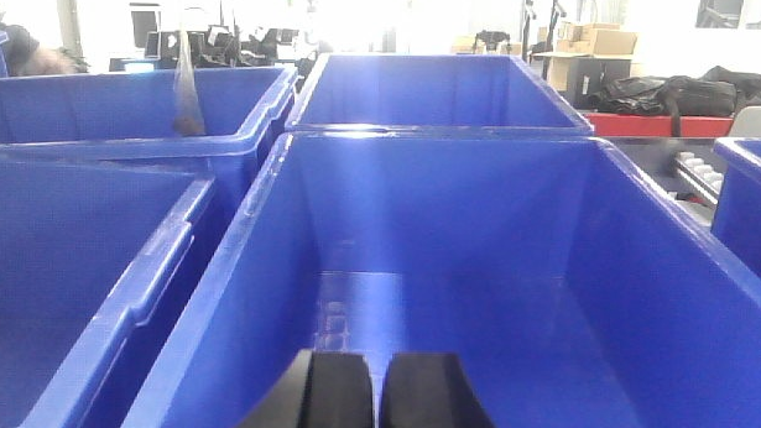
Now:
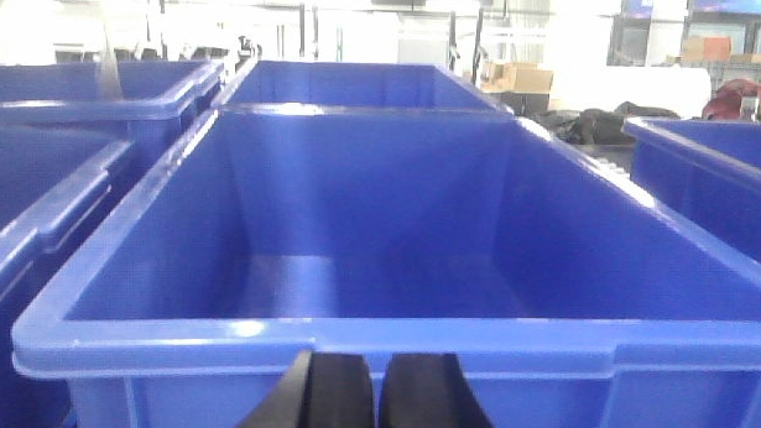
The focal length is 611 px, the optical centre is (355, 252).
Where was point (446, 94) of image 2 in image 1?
[521, 92]
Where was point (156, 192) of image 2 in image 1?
[236, 256]
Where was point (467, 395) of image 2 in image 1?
on the gripper
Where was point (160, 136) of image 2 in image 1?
[238, 167]
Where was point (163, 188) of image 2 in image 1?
[243, 250]
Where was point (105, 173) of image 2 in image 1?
[189, 225]
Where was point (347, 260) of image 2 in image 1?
[415, 279]
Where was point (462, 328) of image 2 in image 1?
out of view
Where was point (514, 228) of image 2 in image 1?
[589, 256]
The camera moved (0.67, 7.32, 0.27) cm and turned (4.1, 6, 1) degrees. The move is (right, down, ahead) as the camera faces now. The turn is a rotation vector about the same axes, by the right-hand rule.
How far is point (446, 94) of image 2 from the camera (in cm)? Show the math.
Match in image 1: (521, 92)
Lens distortion: small
Corrected for the turn = (521, 92) rotated by (-4.1, -6, -1) degrees = (450, 139)
Shift in y = 139 - 94 = 45 px
Pixels from centre = 139 - 252 = -113 px
Depth = (focal length * move down - pixels from centre * move ahead) / shift = (611 * 7.32 - (-113) * 0.27) / 45 = (4472.52 - (-30.51)) / 45 = 4503.03 / 45 = 100.1 cm
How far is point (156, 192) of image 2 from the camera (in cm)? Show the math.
Match in image 1: (236, 256)
Lens distortion: small
Corrected for the turn = (236, 256) rotated by (-4.1, -6, -1) degrees = (168, 303)
Shift in y = 303 - 192 = 111 px
Pixels from centre = 303 - 252 = 51 px
Depth = (focal length * move down - pixels from centre * move ahead) / shift = (611 * 7.32 - 51 * 0.27) / 111 = (4472.52 - 13.77) / 111 = 4458.75 / 111 = 40.2 cm
